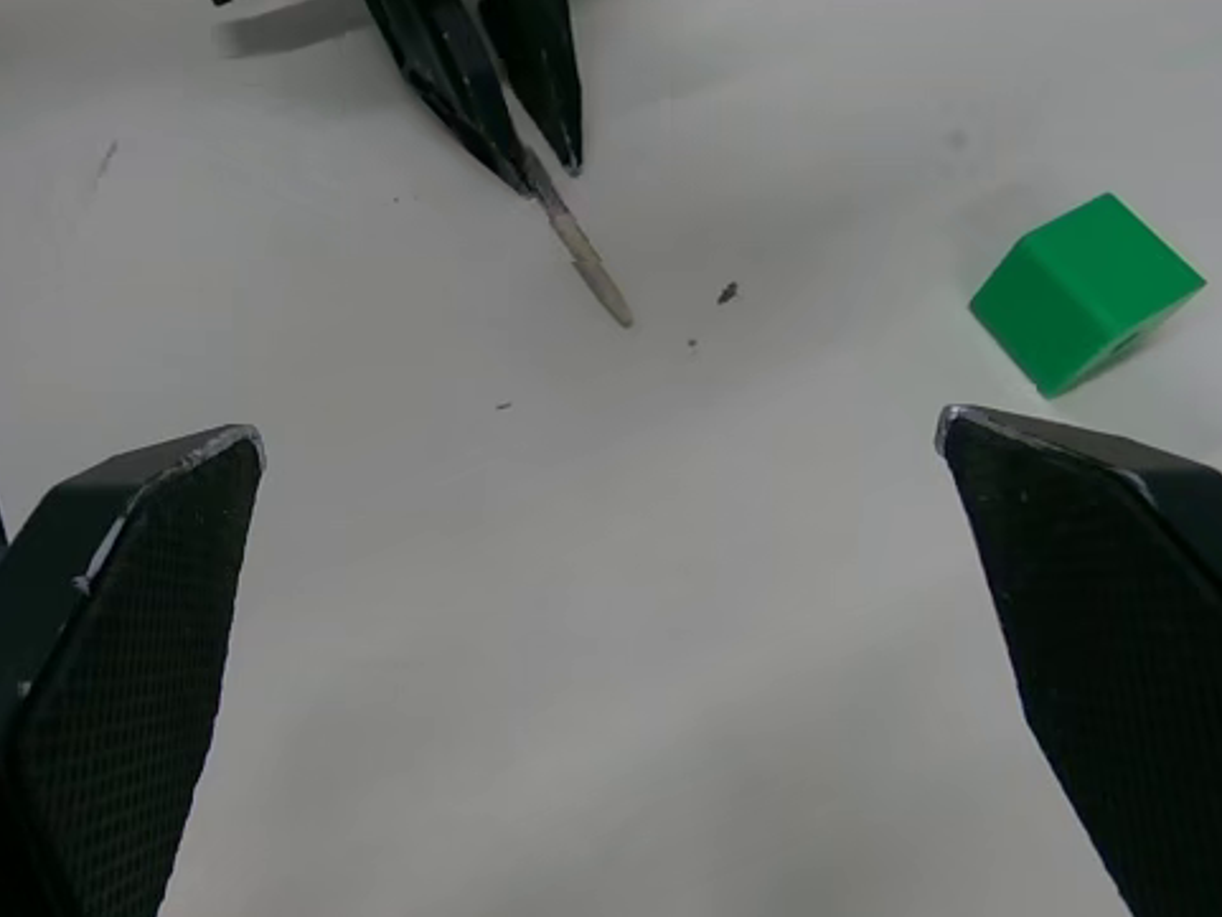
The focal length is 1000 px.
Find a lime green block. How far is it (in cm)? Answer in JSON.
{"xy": [1093, 280], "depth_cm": 21.0}
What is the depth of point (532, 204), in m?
0.25
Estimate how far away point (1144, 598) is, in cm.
7.0
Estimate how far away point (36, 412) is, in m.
0.22
